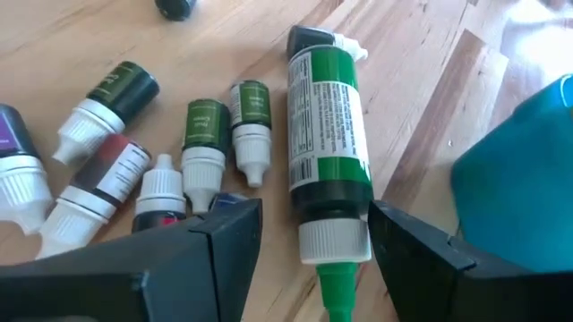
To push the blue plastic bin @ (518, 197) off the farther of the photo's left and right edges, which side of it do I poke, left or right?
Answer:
Right
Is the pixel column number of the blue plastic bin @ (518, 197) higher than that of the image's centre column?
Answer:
Yes
